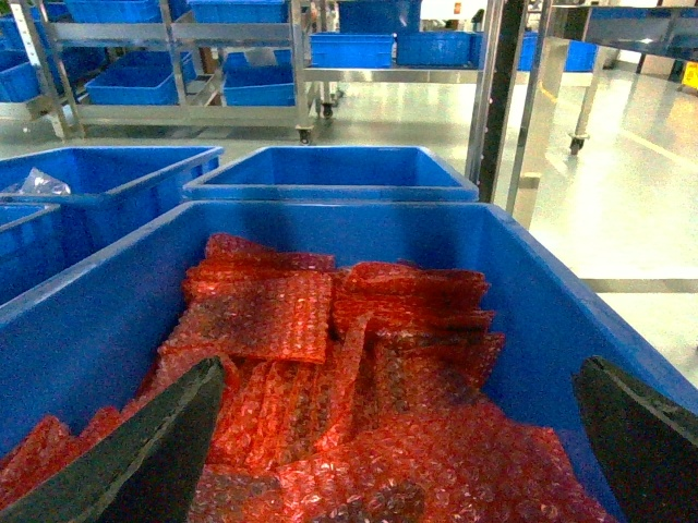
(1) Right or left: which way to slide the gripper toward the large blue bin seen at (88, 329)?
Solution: Left.
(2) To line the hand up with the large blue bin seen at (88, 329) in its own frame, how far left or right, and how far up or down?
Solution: 7.6 inches left and 4.5 inches down.
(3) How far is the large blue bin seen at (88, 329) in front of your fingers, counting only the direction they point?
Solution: 6.1 inches.
